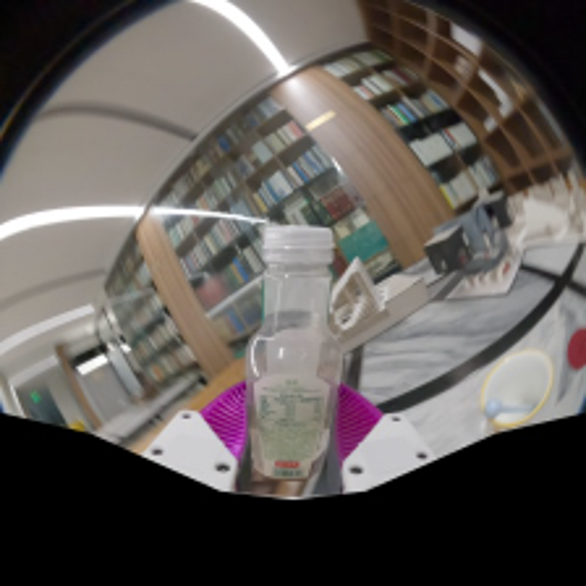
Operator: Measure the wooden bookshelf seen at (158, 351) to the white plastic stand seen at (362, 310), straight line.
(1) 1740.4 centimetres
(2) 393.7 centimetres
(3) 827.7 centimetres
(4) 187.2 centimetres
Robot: (2)
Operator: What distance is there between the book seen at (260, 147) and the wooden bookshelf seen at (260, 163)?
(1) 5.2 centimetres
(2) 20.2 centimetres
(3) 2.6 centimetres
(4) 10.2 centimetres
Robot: (2)
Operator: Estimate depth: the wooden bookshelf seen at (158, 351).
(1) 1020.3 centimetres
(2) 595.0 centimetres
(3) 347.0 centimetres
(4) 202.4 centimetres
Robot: (3)
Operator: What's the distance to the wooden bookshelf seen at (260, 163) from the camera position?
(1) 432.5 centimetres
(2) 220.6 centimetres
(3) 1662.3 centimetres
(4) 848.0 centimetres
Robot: (2)
